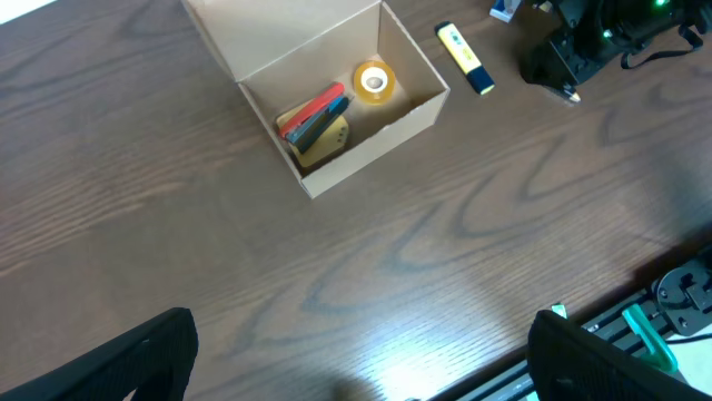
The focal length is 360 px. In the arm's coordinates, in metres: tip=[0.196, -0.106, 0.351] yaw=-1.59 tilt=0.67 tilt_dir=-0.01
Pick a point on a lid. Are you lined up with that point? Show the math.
Lid: pixel (256, 29)
Spot straight below the gripper: (357, 288)
Error right in the picture ≈ -0.121 m
Error up in the picture ≈ 0.291 m
Picture right, in the arm's axes = (cos(yaw), sin(yaw)) = (cos(-1.59), sin(-1.59)) = (-0.019, -1.000)
Picture up, in the arm's axes = (-sin(yaw), cos(yaw)) = (1.000, -0.019)
Move = error right × picture right + error up × picture up = -0.121 × (-0.019, -1.000) + 0.291 × (1.000, -0.019) = (0.293, 0.115) m
Goal = tip + move = (0.196, -0.106) + (0.293, 0.115) = (0.489, 0.009) m
Distance to move = √(0.293² + 0.115²) = 0.315 m
Lined up (within 0.02 m)? 0.315 ≥ 0.02, so no
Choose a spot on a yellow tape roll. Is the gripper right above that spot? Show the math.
Yellow tape roll: pixel (374, 77)
Spot straight below the gripper: (357, 288)
Error right in the picture ≈ 0.019 m
Error up in the picture ≈ 0.277 m
Picture right, in the arm's axes = (cos(yaw), sin(yaw)) = (cos(-1.59), sin(-1.59)) = (-0.019, -1.000)
Picture up, in the arm's axes = (-sin(yaw), cos(yaw)) = (1.000, -0.019)
Move = error right × picture right + error up × picture up = 0.019 × (-0.019, -1.000) + 0.277 × (1.000, -0.019) = (0.277, -0.024) m
Goal = tip + move = (0.196, -0.106) + (0.277, -0.024) = (0.473, -0.130) m
Distance to move = √(0.277² + (-0.024)²) = 0.278 m
Lined up (within 0.02 m)? 0.278 ≥ 0.02, so no
